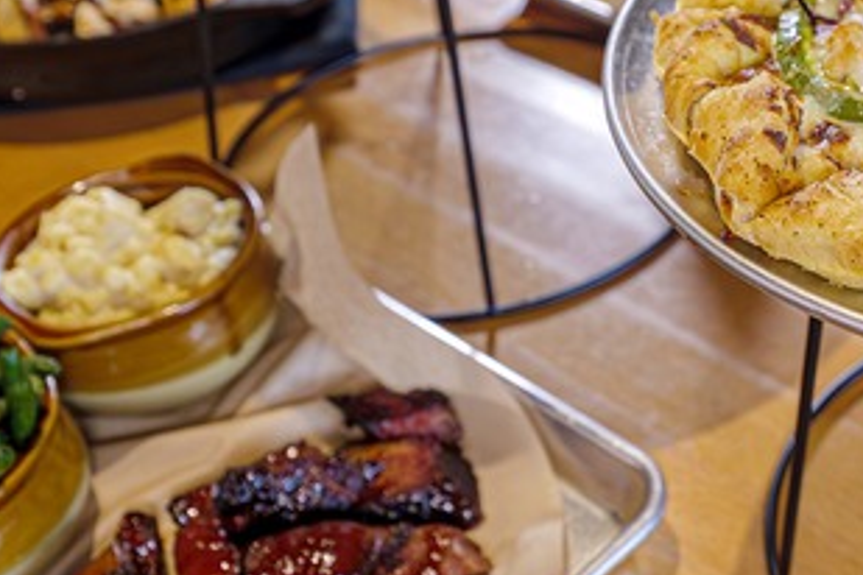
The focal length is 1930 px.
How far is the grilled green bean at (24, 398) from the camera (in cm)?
80.5
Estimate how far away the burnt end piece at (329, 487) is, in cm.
80.2
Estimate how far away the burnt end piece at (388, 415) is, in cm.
83.2
